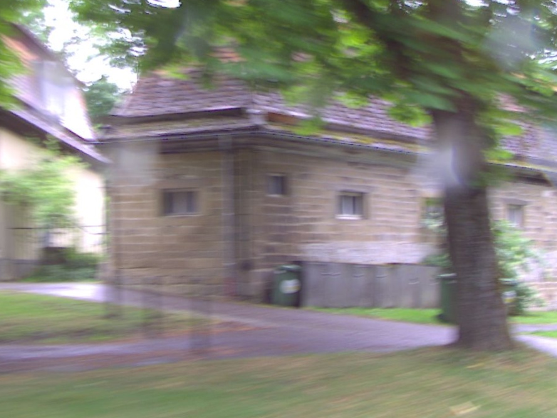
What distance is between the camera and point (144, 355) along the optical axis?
7306 millimetres

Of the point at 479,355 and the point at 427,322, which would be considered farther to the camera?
the point at 427,322

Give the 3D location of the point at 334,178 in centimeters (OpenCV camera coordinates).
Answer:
(136, -71, 1602)

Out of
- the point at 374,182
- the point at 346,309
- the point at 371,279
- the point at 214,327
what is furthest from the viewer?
the point at 374,182

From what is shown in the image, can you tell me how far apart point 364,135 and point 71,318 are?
30.9 feet

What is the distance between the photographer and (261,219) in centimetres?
1454

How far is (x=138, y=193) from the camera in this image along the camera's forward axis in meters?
14.9

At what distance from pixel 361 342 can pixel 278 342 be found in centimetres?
146

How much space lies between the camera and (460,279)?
26.9 ft

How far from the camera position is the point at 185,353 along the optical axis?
7.64 metres

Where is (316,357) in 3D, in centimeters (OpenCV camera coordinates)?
(44, 169, 736)

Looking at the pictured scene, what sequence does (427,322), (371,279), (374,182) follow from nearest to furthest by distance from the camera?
(427,322) < (371,279) < (374,182)

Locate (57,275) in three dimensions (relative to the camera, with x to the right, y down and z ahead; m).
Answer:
(-5.98, 1.70, 16.18)

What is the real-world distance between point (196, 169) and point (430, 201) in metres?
7.13

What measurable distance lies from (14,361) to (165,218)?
27.7 ft

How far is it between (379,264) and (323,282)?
1.87 metres

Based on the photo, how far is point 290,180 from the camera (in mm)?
15214

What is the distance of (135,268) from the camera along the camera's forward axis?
14.8 metres

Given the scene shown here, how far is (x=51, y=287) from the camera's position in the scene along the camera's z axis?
42.3 ft

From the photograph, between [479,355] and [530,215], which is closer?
[479,355]

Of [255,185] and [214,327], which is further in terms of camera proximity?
[255,185]

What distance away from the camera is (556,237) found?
872 inches

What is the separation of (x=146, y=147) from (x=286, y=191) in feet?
11.6
